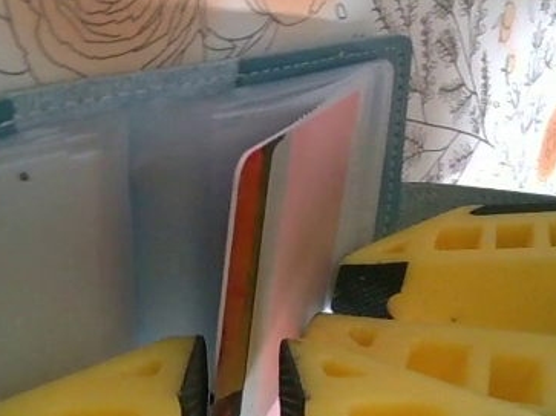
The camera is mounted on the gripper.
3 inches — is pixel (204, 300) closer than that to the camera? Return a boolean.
false
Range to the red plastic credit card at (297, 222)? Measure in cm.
approx. 10.5 centimeters
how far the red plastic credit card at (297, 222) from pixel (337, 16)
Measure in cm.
approx. 5.0 centimeters
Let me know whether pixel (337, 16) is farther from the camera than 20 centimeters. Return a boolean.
false
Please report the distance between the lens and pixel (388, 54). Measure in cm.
approx. 13.3 centimeters
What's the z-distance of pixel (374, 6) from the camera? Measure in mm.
approx. 136 millimeters
